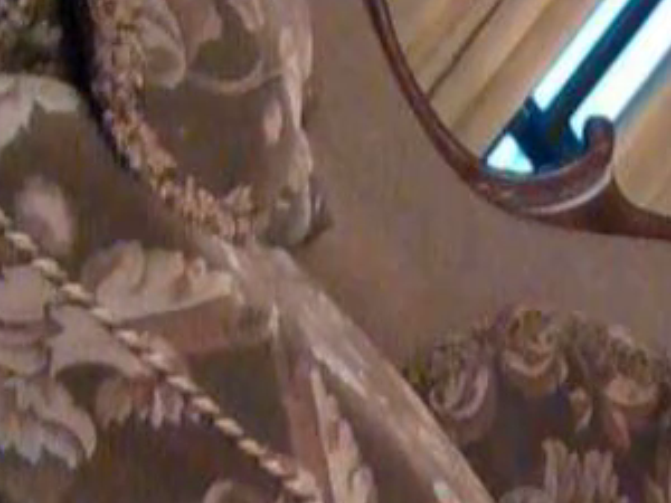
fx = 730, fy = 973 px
1. How far off is pixel (457, 425) from whoever took this picture? Answer in m. Digits only.
1.25
2. For this image, determine the depth of pixel (338, 229). Answer in m. Digits only.
1.41
3. Camera distance of pixel (457, 61)? Answer in m. Digits only.
2.00
